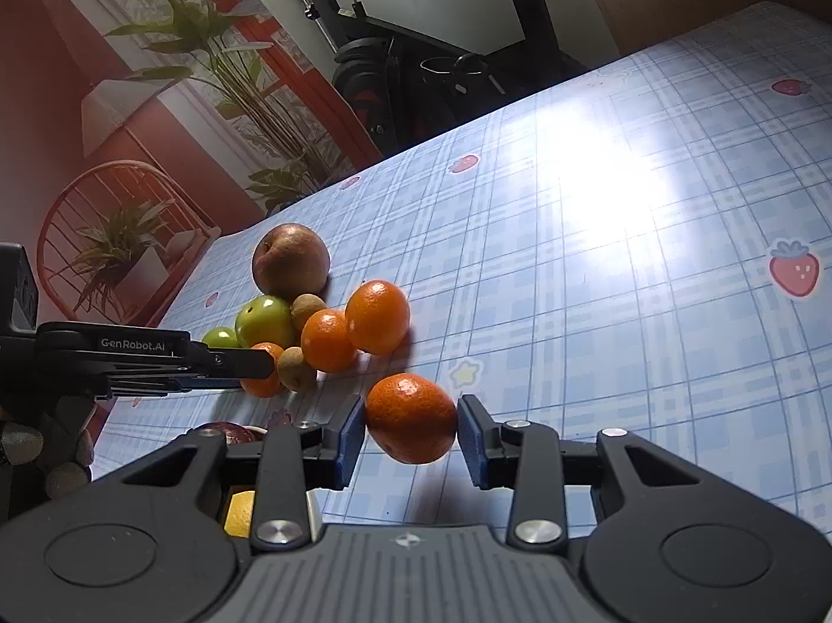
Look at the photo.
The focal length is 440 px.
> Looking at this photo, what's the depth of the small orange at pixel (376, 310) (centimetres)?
about 24.0 cm
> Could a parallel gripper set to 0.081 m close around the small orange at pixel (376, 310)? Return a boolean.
true
